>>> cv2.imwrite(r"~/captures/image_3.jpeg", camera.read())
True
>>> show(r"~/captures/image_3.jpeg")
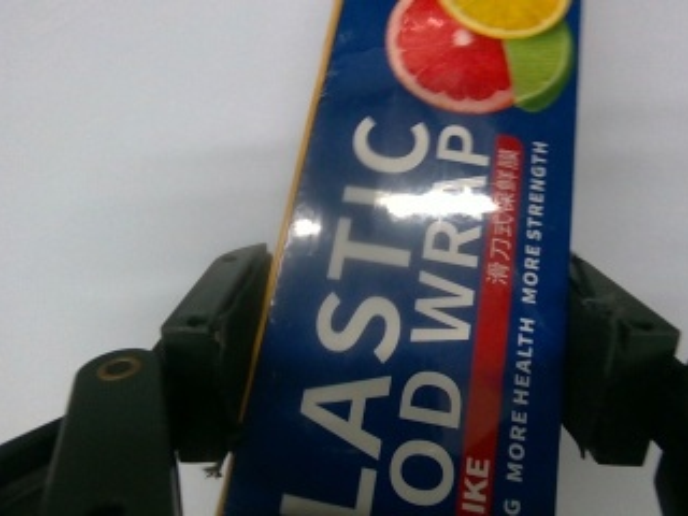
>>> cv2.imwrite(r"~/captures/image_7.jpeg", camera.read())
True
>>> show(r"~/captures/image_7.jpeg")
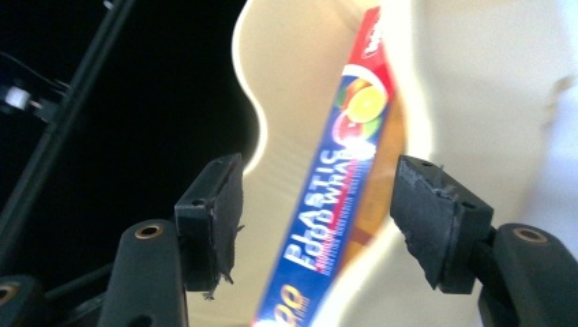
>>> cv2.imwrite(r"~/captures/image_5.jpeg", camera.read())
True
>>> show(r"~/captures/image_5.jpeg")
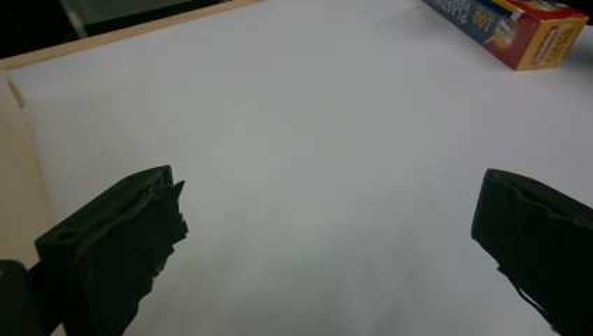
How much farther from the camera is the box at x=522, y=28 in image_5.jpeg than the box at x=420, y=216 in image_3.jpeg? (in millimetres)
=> 231
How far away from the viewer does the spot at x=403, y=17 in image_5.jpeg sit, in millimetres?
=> 438
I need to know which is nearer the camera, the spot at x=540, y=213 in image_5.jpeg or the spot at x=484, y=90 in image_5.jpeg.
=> spot at x=540, y=213 in image_5.jpeg
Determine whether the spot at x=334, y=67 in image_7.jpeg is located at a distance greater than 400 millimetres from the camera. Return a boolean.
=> false
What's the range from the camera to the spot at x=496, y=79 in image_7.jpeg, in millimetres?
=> 165
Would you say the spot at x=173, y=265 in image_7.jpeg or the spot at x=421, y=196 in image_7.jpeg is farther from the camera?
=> spot at x=421, y=196 in image_7.jpeg
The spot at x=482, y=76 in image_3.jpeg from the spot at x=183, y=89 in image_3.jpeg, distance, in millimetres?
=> 122
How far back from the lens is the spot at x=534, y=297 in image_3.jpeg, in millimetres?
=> 81
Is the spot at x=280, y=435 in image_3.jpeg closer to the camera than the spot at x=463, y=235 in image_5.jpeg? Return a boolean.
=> true
